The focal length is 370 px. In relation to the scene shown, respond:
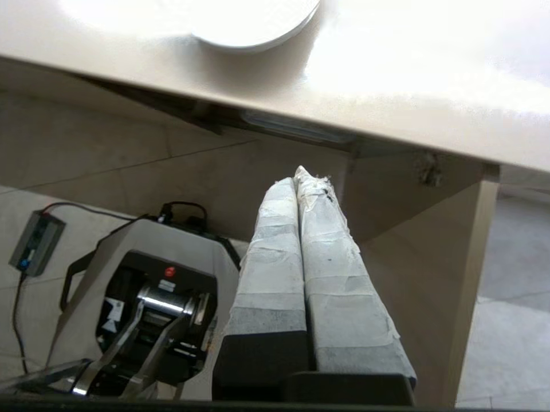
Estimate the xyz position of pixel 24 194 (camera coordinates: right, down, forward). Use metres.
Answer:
(-0.887, -0.041, 1.277)

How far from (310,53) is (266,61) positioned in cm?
3.4

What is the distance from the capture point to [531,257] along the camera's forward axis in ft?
4.073

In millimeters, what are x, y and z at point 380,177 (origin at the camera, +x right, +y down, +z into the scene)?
(202, -54, 710)

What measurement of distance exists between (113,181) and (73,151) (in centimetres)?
17.3

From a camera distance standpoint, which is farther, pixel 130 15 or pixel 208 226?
pixel 208 226

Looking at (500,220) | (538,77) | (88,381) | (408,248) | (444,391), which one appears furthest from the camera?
(500,220)

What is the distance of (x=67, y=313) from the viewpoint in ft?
3.436

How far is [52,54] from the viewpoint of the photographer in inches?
11.46

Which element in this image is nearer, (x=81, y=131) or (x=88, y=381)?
(x=88, y=381)

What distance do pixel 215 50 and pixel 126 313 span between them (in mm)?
982

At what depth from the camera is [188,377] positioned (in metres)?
1.181

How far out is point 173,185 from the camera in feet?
4.104

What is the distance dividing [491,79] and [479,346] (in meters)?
1.272

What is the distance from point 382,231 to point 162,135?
0.863 meters

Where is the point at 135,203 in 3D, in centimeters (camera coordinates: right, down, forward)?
(-48.4, -0.7, 126.5)

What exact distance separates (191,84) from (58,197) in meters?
1.204

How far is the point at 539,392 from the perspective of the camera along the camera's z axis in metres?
1.286

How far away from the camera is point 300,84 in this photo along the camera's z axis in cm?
29.0

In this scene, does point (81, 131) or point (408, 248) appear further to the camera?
point (81, 131)

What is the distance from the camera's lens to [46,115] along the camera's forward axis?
1.248 meters

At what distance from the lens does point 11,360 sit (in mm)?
1359

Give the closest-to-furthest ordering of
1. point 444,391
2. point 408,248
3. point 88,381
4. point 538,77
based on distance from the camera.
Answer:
point 538,77
point 444,391
point 408,248
point 88,381
